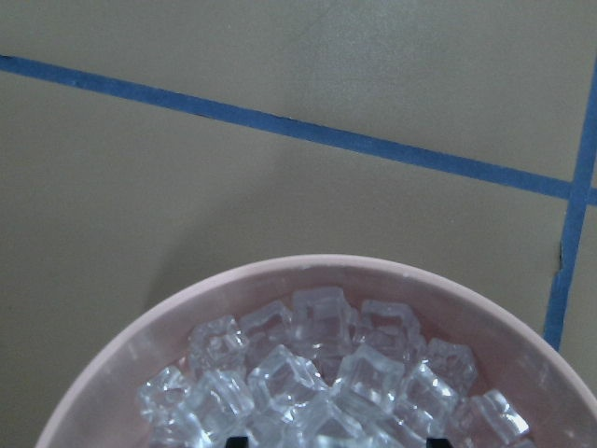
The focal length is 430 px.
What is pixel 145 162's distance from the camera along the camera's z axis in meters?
0.24

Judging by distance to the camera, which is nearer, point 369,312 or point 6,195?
point 369,312

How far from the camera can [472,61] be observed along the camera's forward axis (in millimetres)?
243

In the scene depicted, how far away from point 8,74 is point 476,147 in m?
0.27

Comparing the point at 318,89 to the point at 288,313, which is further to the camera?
the point at 318,89

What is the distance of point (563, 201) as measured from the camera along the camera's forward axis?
236 millimetres

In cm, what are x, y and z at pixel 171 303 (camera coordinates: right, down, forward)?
(-4.1, 2.6, 13.9)

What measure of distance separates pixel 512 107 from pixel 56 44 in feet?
0.86

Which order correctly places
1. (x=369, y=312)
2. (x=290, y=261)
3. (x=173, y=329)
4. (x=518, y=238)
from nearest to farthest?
1. (x=290, y=261)
2. (x=173, y=329)
3. (x=369, y=312)
4. (x=518, y=238)

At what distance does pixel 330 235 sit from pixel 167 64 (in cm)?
13.5

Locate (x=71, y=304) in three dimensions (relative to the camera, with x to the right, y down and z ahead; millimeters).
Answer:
(-125, 45, 236)

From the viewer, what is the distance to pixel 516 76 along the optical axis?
0.24 metres

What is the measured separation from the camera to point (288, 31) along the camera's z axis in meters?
0.25

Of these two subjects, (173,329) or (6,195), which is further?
(6,195)

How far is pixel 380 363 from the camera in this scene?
17.6 centimetres

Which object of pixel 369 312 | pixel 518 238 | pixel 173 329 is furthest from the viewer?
pixel 518 238

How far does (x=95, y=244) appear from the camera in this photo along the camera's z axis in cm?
23.9

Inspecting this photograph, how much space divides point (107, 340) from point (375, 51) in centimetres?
21.8

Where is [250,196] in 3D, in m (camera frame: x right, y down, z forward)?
(-0.027, -0.015, 0.239)

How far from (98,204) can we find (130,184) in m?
0.02

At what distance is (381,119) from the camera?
0.24m

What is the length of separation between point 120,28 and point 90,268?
0.453 feet

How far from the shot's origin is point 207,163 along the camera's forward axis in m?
0.24
